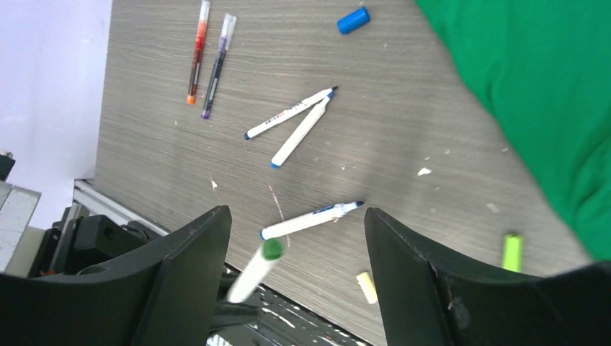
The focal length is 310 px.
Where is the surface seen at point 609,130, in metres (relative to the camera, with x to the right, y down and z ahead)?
(0.214, -0.032, 0.215)

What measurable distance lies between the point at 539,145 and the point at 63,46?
0.716 metres

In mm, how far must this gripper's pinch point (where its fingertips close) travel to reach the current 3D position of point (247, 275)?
61

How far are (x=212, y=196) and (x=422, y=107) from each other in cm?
29.8

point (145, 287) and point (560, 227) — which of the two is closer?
point (145, 287)

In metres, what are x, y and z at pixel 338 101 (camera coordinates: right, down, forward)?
(0.040, -0.082, 0.337)

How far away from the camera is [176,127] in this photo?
0.474m

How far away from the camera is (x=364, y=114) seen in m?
0.323

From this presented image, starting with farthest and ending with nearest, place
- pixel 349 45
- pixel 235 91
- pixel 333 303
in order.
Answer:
pixel 235 91 → pixel 333 303 → pixel 349 45

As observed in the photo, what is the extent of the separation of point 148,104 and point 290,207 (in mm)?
313

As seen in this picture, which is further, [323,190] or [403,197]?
[323,190]

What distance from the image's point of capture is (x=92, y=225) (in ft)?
0.536

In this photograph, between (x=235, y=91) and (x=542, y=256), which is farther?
(x=235, y=91)

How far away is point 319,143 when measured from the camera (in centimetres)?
35.1

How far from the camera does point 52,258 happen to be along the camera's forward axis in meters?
0.156

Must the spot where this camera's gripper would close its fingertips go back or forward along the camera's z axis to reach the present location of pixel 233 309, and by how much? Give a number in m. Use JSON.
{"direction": "forward", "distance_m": 0.055}

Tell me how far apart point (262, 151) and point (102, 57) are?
426 millimetres

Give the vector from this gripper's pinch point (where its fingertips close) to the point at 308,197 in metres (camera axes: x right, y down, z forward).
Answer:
(0.011, 0.006, 0.211)

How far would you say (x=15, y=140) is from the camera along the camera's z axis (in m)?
0.536

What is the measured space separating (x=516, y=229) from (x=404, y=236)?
0.217 m

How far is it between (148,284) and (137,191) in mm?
526

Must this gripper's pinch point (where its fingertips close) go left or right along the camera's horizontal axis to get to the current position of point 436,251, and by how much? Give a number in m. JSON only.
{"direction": "right", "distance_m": 0.042}

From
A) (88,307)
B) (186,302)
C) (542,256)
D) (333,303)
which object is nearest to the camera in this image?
(88,307)

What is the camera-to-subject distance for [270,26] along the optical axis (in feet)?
1.241

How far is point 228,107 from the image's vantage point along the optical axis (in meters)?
0.419

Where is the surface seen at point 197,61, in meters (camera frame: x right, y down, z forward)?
(-0.148, -0.163, 0.438)

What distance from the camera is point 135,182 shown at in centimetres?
53.5
